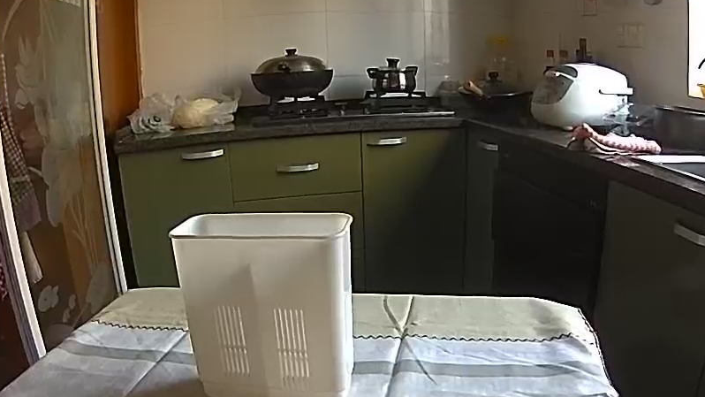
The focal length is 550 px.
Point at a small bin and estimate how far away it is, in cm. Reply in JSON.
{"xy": [263, 284], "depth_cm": 42.2}
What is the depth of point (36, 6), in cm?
106.4
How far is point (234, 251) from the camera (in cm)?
41.5
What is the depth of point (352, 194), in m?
1.970
